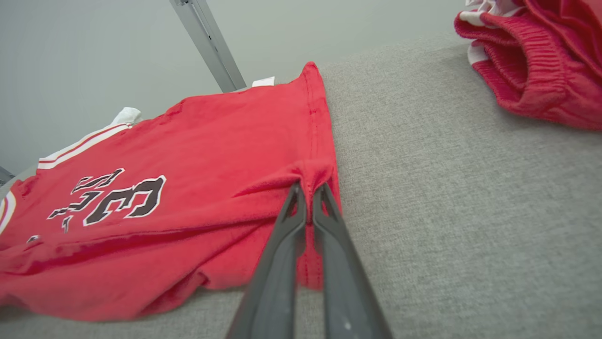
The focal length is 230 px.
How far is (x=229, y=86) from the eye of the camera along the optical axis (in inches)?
25.75

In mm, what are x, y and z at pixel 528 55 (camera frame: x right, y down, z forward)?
(128, -62, 123)

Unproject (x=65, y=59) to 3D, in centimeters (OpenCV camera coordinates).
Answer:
(-63.1, -29.0, 59.8)

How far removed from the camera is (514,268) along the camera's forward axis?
9.6 cm

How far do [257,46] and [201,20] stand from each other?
0.138 m

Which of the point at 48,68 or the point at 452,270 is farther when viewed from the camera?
the point at 48,68

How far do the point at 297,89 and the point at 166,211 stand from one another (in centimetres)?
16.9

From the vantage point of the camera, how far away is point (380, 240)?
0.395 feet

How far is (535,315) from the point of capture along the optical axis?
0.084 m

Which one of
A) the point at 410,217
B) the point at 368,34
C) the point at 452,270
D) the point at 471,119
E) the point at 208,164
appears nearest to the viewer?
the point at 452,270

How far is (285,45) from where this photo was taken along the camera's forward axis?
575 millimetres

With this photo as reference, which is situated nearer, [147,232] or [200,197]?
[147,232]

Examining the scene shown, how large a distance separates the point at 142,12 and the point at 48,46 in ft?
0.977

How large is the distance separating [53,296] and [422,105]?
0.285 metres

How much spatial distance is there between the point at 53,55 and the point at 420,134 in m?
0.900

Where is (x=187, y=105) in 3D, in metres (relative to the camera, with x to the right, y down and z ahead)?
(-0.135, -0.074, 0.280)

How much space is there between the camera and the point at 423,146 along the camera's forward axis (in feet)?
0.497

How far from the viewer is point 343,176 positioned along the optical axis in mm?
154

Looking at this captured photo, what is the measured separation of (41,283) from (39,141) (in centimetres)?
100.2

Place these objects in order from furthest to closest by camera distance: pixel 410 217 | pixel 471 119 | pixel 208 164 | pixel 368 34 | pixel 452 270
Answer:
pixel 368 34 > pixel 208 164 > pixel 471 119 > pixel 410 217 > pixel 452 270

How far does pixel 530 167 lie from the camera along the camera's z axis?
0.121 metres

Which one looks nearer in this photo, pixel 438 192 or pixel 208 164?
pixel 438 192

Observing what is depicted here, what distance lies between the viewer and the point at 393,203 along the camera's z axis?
0.131m
